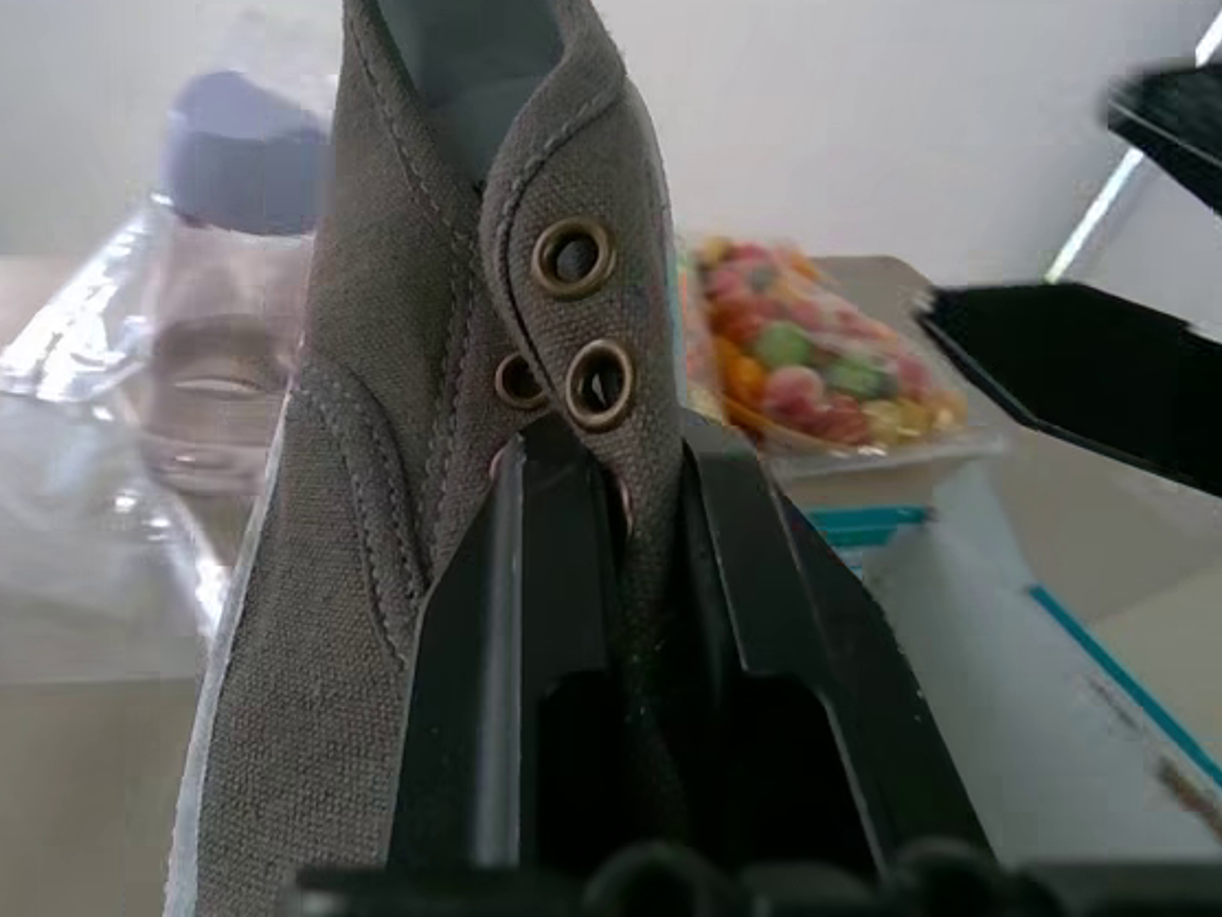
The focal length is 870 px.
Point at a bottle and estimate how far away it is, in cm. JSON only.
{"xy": [246, 159], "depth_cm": 23.5}
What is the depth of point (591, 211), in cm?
8.1
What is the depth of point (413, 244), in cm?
10.4
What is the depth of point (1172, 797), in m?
0.218
